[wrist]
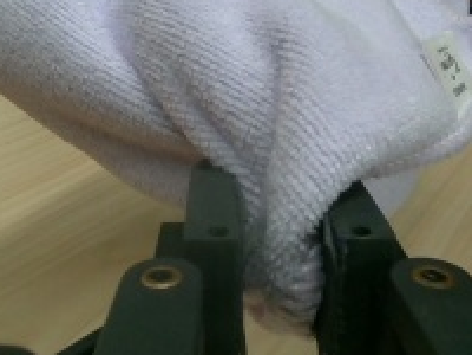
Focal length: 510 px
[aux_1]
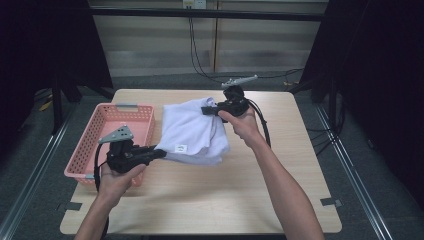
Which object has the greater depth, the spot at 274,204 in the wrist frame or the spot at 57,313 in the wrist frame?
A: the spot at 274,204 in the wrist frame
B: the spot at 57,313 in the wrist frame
B
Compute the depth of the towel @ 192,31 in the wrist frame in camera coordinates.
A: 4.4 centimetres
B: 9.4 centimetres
B
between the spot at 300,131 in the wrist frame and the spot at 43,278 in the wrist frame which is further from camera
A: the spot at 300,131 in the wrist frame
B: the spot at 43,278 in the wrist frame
B
